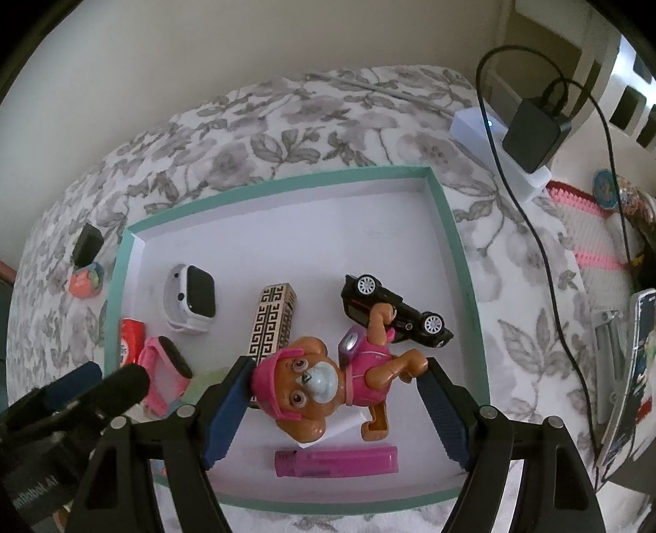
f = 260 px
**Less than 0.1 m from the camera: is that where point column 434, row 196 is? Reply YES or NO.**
NO

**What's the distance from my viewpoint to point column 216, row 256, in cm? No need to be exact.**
Point column 216, row 256 sits 21 cm from the camera.

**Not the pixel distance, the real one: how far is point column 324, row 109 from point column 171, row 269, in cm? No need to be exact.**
The distance from point column 324, row 109 to point column 171, row 269 is 25 cm.

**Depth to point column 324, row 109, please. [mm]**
The range from the camera to point column 324, row 109 is 272 mm.

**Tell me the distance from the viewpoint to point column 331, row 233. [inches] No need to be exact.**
In camera coordinates, point column 331, row 233 has a depth of 8 in.

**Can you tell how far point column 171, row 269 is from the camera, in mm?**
Point column 171, row 269 has a depth from the camera of 184 mm.

